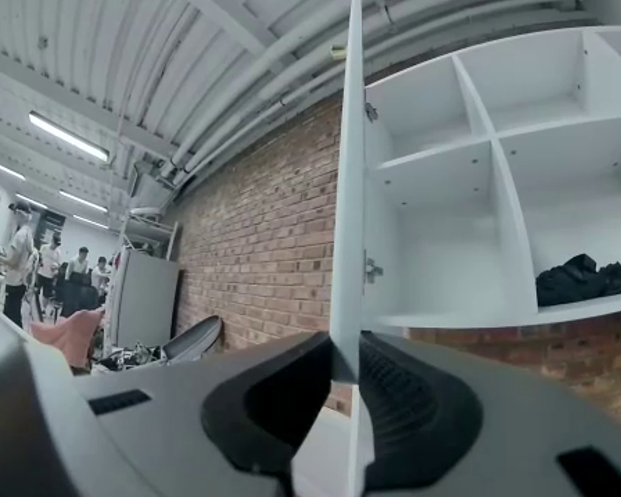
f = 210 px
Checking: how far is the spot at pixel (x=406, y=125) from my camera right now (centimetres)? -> Around 60.2 cm
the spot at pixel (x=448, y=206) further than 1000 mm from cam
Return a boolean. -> False
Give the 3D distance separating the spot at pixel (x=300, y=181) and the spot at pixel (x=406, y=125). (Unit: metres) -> Around 0.634 m
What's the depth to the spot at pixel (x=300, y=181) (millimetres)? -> Around 1103 mm
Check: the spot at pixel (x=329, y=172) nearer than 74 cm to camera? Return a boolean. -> False
